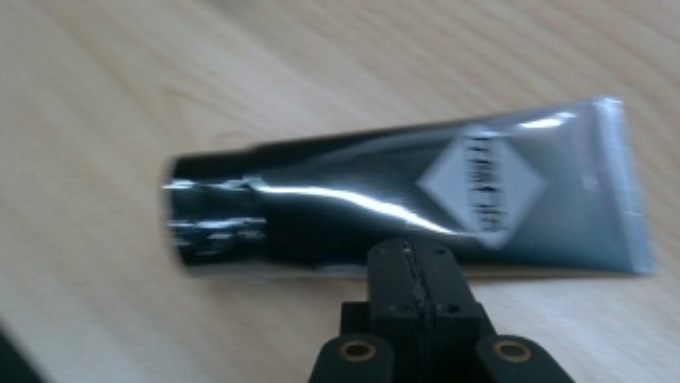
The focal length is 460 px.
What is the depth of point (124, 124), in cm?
17.3
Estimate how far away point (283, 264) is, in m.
0.134
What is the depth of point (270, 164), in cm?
13.1
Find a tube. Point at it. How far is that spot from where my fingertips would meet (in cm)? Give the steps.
Where the fingertips would meet: at (403, 277), depth ≈ 11.2 cm
Tube: at (507, 185), depth ≈ 13.5 cm
Forward = object depth - fingertip depth = 13.5 - 11.2 = 2.3 cm
Right of the fingertips ≈ 3.3 cm
Down from the fingertips ≈ -2.6 cm
Total distance = sqrt(forward^2 + right^2 + down^2) = sqrt(2.3^2 + 3.3^2 + (-2.6)^2) = 4.8 cm
